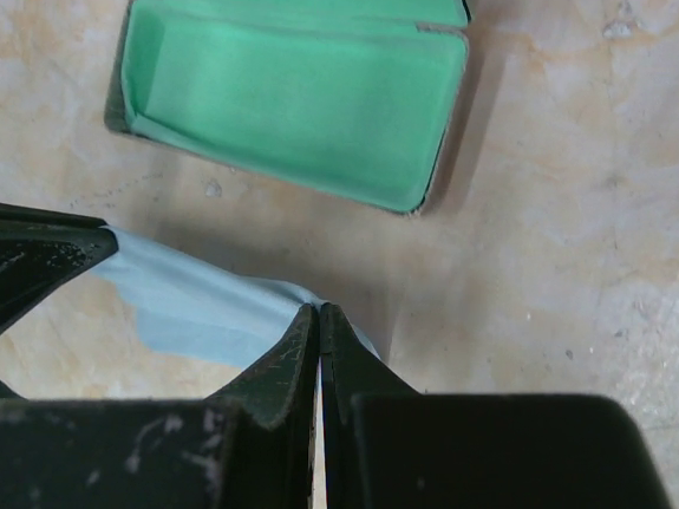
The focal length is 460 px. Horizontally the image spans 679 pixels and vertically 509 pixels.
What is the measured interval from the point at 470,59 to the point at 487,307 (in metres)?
0.09

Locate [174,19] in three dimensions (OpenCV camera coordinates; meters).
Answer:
(-0.078, -0.111, 0.216)

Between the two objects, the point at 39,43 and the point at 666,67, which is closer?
the point at 666,67

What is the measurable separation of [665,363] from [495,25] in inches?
5.10

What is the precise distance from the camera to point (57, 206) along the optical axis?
0.26 m

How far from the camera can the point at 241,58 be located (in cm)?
20.4

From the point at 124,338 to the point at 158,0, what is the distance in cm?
16.7

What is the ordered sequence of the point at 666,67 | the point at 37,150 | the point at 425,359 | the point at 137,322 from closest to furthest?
1. the point at 666,67
2. the point at 425,359
3. the point at 137,322
4. the point at 37,150

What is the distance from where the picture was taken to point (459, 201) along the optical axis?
174 millimetres

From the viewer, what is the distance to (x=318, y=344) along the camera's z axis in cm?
11.0

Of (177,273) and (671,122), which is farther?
(177,273)

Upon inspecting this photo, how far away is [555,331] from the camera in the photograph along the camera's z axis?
16.4 centimetres

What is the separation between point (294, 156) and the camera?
196 mm

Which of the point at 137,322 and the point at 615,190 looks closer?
the point at 615,190

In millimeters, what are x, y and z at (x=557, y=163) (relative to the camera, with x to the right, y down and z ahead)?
(76, -32, 160)

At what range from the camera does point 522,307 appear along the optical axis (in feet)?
0.55

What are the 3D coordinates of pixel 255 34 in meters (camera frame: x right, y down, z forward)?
(-0.037, -0.096, 0.201)

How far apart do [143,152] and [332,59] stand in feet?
0.36

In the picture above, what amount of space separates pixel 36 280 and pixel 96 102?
107 millimetres

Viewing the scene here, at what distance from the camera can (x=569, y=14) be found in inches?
6.15

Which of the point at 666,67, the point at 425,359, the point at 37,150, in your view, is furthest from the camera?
the point at 37,150

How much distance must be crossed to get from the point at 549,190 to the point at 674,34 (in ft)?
0.20

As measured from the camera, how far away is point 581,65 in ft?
0.51
